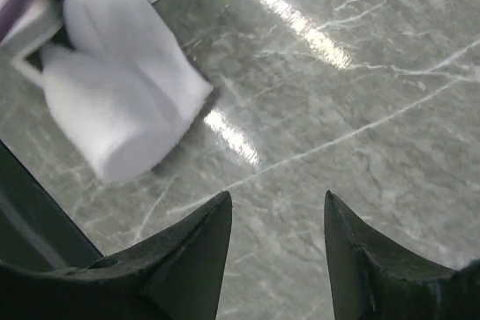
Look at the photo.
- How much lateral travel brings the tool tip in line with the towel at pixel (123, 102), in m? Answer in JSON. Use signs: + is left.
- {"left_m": 0.154}
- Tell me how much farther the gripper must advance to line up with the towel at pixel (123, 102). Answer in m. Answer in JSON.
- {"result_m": 0.168}
